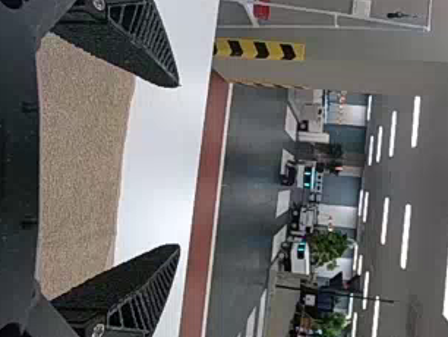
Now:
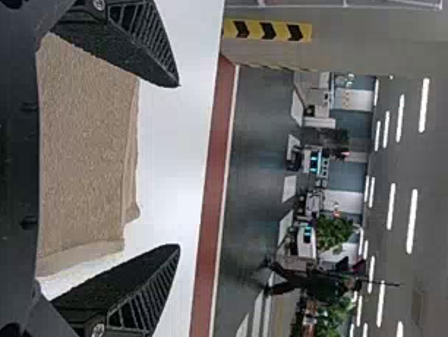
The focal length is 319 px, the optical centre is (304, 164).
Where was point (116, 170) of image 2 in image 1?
[104, 202]
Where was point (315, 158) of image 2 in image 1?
[309, 173]
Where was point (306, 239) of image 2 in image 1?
[300, 255]
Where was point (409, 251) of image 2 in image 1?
[403, 266]
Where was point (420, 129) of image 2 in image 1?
[413, 144]
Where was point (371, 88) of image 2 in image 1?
[364, 103]
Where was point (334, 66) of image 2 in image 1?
[326, 85]
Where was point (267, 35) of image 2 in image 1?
[260, 54]
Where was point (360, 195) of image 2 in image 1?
[354, 210]
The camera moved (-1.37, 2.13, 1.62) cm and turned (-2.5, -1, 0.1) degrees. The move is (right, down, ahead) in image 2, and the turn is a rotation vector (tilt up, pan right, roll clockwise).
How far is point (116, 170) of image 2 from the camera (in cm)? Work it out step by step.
Match in image 1: (104, 202)
Lens distortion: small
Corrected for the turn = (104, 202) rotated by (2.5, 1, -0.1) degrees = (113, 188)
Parallax in y = 188 - 170 = 18 px
Pixels from centre = 188 - 164 = 24 px
Depth = (focal length * move down - pixels from centre * move ahead) / parallax = (319 * 2.13 - 24 * 1.62) / 18 = (679.47 - 38.88) / 18 = 640.59 / 18 = 35.6 cm
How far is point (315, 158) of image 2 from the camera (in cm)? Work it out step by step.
Match in image 1: (309, 173)
Lens distortion: small
Corrected for the turn = (309, 173) rotated by (2.5, 1, -0.1) degrees = (315, 159)
Parallax in y = 159 - 158 = 1 px, too small to triangulate
Estimated depth: about 725.0 cm
